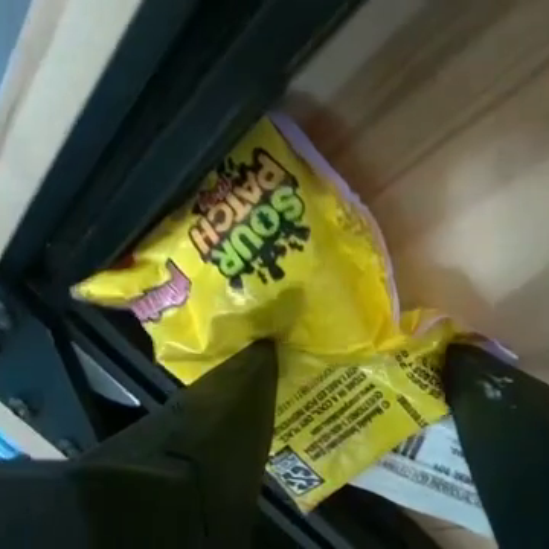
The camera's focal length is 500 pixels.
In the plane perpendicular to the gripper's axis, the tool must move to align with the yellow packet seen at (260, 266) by 21 mm to the left and 29 mm up.
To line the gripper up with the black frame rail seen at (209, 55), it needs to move 26 mm to the left.
